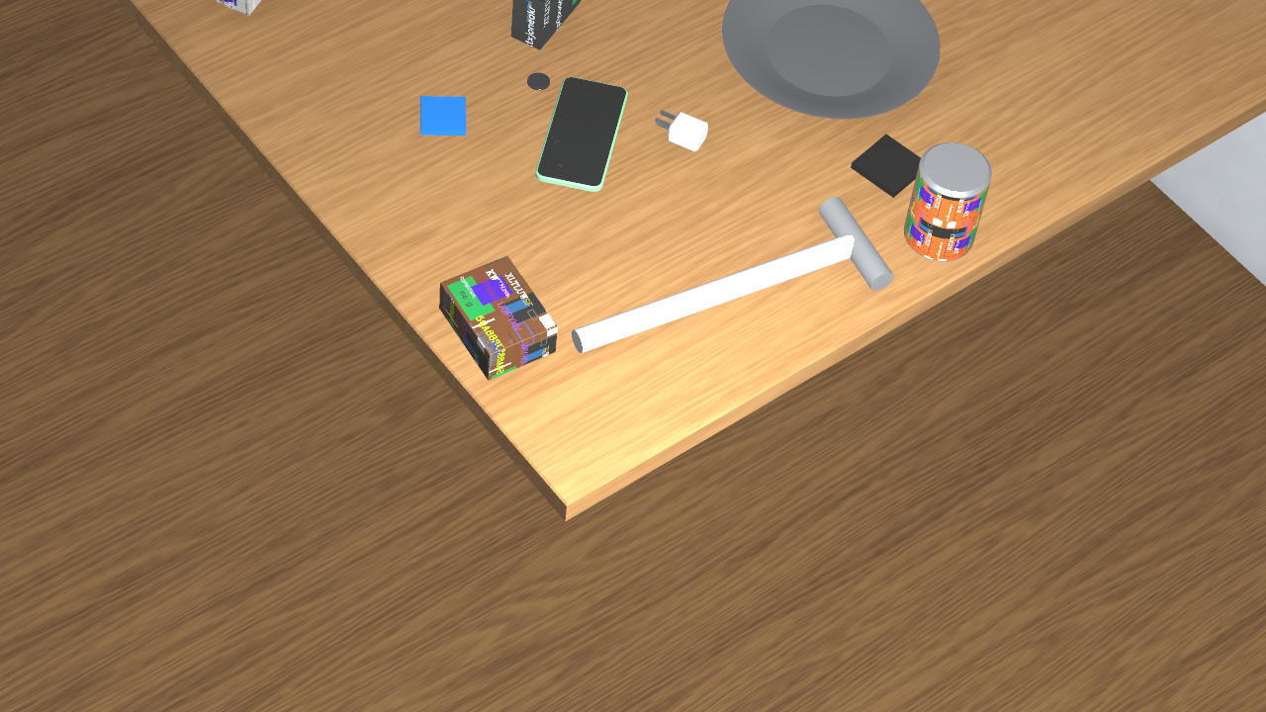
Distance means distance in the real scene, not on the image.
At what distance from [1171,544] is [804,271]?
116.7 cm

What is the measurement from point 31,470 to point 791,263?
1.350 m

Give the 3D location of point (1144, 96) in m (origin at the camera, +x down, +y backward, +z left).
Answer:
(-0.284, -2.958, -0.561)

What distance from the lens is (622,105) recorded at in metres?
2.881

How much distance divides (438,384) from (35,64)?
85.1 cm

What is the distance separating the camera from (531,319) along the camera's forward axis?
2.653 m

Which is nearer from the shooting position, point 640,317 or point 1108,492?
point 640,317

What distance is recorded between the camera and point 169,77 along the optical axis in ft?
13.430

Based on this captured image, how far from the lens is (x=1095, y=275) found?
13.109 ft

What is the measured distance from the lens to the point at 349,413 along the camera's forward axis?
3.742 metres

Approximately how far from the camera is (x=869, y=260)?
2.754m

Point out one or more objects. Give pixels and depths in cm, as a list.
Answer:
- coin (538, 81): 290.1 cm
- plug (684, 130): 284.3 cm

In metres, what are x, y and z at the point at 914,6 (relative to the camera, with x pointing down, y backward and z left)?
(-0.387, -2.986, -0.311)

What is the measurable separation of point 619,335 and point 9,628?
1.196m

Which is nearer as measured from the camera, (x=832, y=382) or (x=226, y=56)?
(x=226, y=56)

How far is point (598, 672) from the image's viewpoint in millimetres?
3522

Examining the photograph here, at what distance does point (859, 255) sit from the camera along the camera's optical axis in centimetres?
276.1

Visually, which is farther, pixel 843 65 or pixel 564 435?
pixel 843 65
